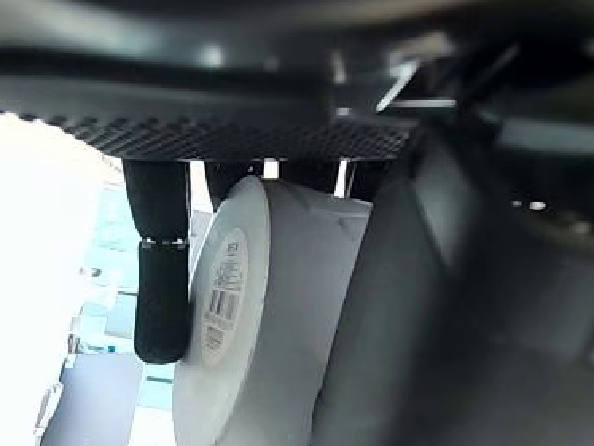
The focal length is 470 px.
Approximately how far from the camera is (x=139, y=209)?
0.123 meters

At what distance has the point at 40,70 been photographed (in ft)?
0.176

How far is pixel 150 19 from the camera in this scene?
0.158ft

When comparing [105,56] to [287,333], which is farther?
[287,333]

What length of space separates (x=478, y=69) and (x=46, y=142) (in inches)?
21.97

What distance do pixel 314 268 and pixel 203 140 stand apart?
32 mm

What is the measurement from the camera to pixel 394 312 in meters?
0.054

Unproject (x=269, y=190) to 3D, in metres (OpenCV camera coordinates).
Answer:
(-0.006, -0.007, 0.102)

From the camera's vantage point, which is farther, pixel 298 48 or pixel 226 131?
pixel 226 131

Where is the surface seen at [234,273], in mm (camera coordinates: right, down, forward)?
(-13, 11, 103)

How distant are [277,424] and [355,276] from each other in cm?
4.2

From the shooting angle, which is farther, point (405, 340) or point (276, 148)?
point (276, 148)

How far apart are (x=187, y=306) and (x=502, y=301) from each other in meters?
0.096

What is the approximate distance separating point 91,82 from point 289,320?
52mm

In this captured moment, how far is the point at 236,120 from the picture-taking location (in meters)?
0.065

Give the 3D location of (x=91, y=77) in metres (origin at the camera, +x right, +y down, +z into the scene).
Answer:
(-0.023, -0.016, 0.055)

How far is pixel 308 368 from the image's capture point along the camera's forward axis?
0.289 ft

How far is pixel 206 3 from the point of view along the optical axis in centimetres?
4.7

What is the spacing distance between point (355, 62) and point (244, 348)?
57mm

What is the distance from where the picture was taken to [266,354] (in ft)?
0.285

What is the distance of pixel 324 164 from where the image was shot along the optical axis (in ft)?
0.398
